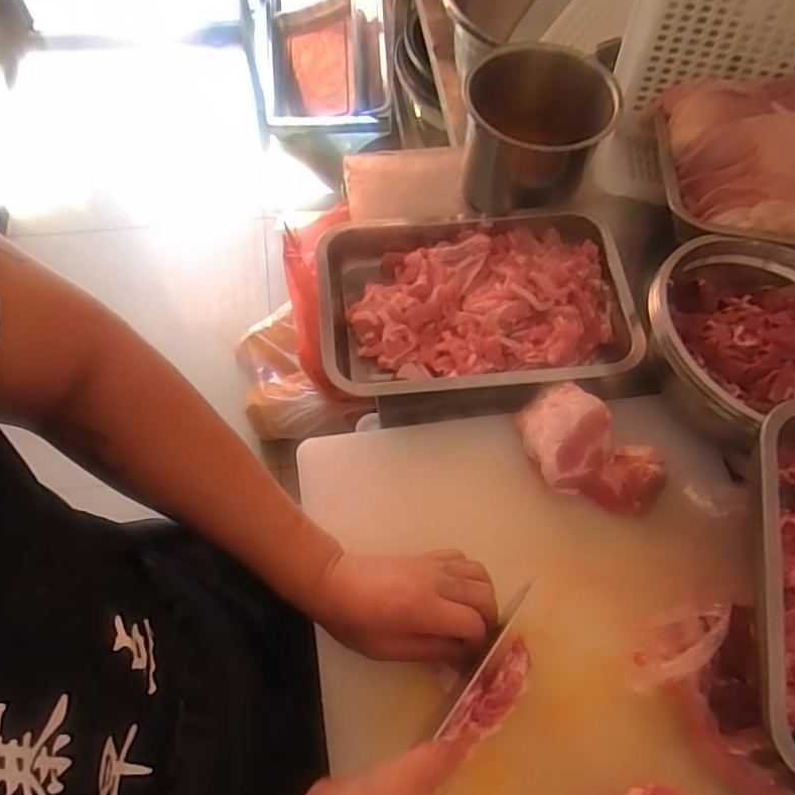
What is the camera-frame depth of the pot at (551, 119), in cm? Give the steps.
Opposite edges: (540, 43), (540, 210)
Physical size parallel to the image plane ≈ 18.4 cm
Apparent size = 210 − 43 = 167 px
Focal length ≈ 570 px
Distance from the camera = focal length × physical size / apparent size = 570 × 18.4 / 167 = 62.8 cm
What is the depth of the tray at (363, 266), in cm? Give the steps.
Opposite edges: (319, 315), (630, 290)
Physical size parallel to the image plane ≈ 32.6 cm
Apparent size = √((630 − 319)² + (315 − 290)²) = 312 px
Distance from the camera = focal length × physical size / apparent size = 570 × 32.6 / 312 = 59.6 cm
